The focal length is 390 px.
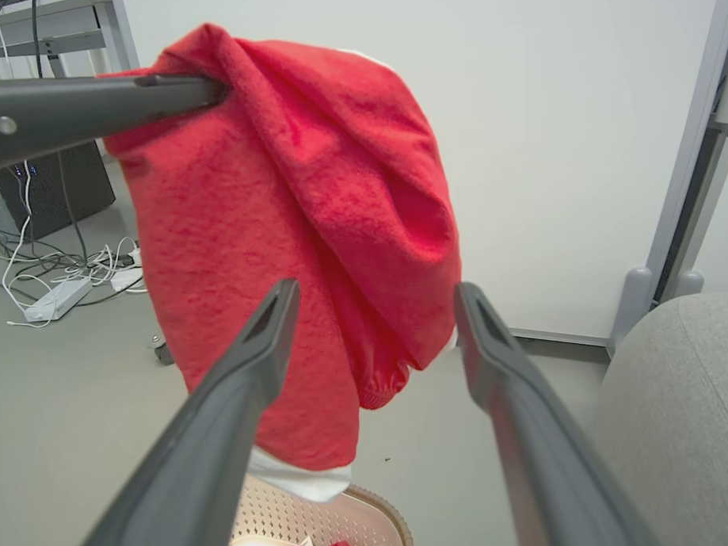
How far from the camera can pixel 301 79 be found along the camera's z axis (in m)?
0.126

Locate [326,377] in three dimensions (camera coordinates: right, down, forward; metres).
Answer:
(-0.017, 0.047, 0.175)

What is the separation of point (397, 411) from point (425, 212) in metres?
0.651

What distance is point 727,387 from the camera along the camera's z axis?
29.2 centimetres

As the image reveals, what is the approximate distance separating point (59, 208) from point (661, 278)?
84.13 inches

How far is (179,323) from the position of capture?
153 millimetres

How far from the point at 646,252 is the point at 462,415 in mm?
432

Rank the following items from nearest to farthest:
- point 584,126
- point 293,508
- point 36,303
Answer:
point 293,508 < point 584,126 < point 36,303

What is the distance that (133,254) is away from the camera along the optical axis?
52.42 inches

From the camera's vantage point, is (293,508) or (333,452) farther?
(293,508)

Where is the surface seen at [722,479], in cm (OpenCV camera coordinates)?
(24.9, 14.4, 24.7)

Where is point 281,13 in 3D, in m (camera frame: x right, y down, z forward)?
(-0.136, -0.427, 0.633)

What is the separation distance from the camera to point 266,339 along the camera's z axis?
0.080 metres

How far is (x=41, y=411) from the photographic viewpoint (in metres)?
0.791

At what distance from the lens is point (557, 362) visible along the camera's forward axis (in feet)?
2.632

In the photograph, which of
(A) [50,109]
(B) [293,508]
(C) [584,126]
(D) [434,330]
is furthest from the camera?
(C) [584,126]

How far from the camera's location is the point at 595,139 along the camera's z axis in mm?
581

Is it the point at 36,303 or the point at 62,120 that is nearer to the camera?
the point at 62,120

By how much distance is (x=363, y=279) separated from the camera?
147 millimetres

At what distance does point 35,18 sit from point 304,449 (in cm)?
113.2

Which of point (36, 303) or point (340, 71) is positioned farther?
point (36, 303)

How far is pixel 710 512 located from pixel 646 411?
0.408ft

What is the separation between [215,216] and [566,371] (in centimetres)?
82.4
